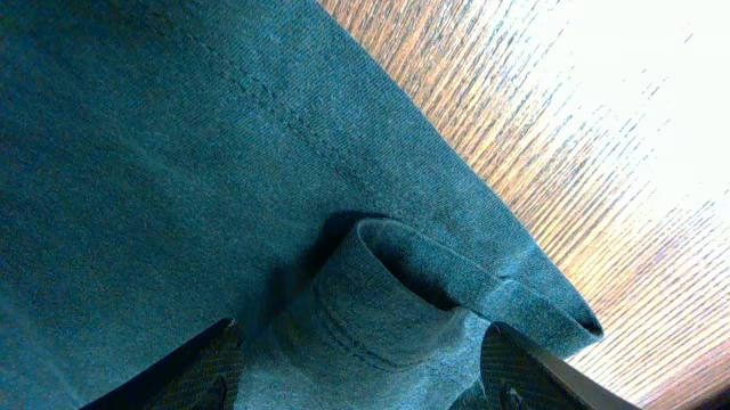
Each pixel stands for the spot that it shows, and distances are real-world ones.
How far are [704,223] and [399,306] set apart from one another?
8.8 cm

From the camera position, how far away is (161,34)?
76 millimetres

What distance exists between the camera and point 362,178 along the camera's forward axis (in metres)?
0.092

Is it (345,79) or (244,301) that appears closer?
(345,79)

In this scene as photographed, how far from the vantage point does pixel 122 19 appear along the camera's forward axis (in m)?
0.075

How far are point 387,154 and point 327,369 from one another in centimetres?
5.9

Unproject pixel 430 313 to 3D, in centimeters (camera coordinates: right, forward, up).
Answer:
(1.7, 9.1, -2.7)

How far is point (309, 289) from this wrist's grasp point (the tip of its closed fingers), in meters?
0.019

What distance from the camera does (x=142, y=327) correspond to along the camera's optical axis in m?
0.125

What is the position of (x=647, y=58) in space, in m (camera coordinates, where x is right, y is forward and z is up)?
(0.062, 0.080, 0.032)

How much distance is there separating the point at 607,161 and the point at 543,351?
0.051 meters

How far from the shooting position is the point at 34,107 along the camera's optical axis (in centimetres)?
8.6

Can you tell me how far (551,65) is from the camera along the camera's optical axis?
81 mm

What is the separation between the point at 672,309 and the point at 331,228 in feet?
0.367

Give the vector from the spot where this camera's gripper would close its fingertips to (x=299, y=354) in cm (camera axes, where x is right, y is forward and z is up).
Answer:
(-1.7, 0.5, -0.6)

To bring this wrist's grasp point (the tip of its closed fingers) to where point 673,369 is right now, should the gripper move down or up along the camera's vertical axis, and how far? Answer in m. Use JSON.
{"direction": "down", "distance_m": 0.025}

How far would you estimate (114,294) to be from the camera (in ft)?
0.387

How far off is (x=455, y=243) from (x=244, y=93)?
66 mm

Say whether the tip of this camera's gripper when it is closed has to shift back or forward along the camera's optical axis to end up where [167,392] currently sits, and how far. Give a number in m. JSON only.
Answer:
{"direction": "back", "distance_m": 0.035}

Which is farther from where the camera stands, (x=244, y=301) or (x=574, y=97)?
(x=244, y=301)

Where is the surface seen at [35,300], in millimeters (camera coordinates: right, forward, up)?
(-106, 119, -31)

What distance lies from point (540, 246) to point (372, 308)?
0.053 metres

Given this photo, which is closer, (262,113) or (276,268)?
(262,113)

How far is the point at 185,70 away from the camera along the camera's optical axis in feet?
0.262

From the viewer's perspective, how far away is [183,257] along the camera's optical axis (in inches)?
4.30
